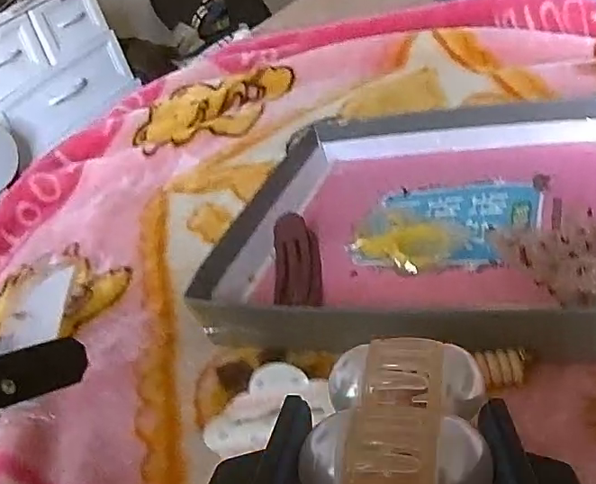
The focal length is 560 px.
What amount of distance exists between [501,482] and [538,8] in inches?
23.22

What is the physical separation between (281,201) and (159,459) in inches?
8.97

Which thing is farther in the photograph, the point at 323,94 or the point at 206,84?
the point at 206,84

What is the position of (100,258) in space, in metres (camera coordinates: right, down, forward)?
(-0.195, 0.014, 0.520)

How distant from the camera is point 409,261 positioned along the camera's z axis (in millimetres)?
335

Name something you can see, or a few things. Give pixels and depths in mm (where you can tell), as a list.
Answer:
- white dresser [40, 56]: 1446 mm
- grey tray [454, 330]

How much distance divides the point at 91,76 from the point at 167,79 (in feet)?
3.147

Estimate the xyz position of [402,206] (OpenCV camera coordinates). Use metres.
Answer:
(0.077, -0.027, 0.403)

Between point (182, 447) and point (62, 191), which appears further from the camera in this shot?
point (62, 191)

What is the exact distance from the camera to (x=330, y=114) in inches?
23.47

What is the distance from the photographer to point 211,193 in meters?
0.537

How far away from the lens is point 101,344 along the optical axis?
399 millimetres

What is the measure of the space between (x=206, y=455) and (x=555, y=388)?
0.184m

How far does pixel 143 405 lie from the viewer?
12.92 inches

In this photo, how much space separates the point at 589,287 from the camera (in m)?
0.219

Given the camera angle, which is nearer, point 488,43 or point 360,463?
point 360,463

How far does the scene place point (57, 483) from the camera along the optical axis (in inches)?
11.51

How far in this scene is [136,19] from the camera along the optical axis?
2.208 meters
